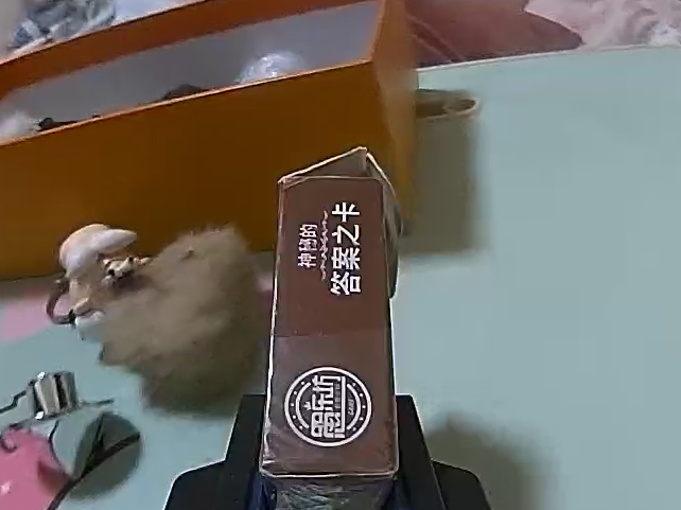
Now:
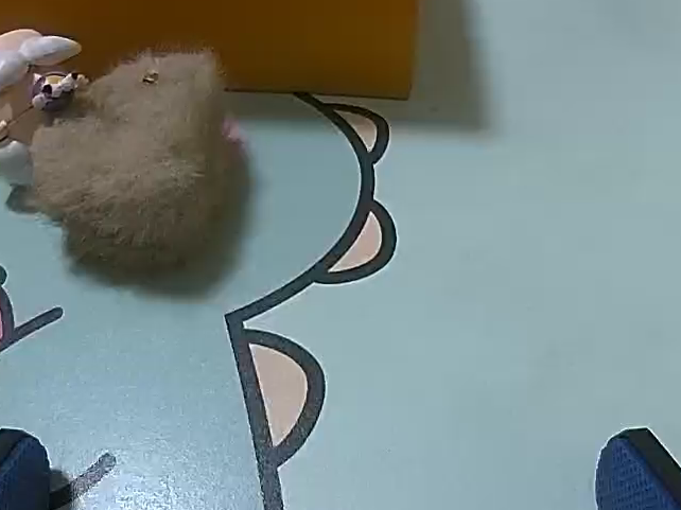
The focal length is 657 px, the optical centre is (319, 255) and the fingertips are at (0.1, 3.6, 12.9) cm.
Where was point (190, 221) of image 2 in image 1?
[226, 360]
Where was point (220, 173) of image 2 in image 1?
[253, 318]
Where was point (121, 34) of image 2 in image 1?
[174, 216]
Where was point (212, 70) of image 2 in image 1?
[234, 242]
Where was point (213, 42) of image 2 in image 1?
[236, 218]
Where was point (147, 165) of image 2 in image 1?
[186, 323]
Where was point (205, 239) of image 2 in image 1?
[244, 370]
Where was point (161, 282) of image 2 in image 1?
[212, 407]
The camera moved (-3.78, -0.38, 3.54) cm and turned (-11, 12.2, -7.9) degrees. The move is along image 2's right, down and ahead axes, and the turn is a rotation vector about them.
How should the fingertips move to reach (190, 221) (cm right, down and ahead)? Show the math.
In image 1: (226, 360)
Lens distortion: small
Without the rotation = (226, 360) rotated by (11, -12.2, 7.9) degrees = (73, 211)
Parallax in x = 73 - 190 = -117 px
Pixels from centre = 73 - 319 = -246 px
Depth = (focal length * move right - pixels from centre * move ahead) / parallax = (657 * (-3.78) - (-246) * 3.54) / (-117) = (-2483.46 - (-870.84)) / (-117) = -1612.62 / (-117) = 13.8 cm
Right of the camera = (x - centre x) * depth / focal length = (190 - 319) * 13.8 / 657 = -2.7 cm
Down from the camera = (y - centre y) * depth / focal length = (221 - 255) * 13.8 / 657 = -0.7 cm
Offset = (right, down, depth) - fingertips = (-2.7, -0.7, 13.8) - (0.1, 3.6, 12.9) = (-2.8, -4.3, 0.9) cm
Is that point where the fingertips would close? no
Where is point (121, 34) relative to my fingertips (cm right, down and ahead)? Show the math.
In image 1: (174, 216)
Lens distortion: too large to triangulate
Depth by eye ~ 17.1 cm
Right of the camera ~ -5.6 cm
Down from the camera ~ -6.2 cm
Offset = (right, down, depth) - fingertips = (-5.6, -6.2, 17.1) - (0.1, 3.6, 12.9) = (-5.7, -9.8, 4.2) cm
Is that point where the fingertips would close? no
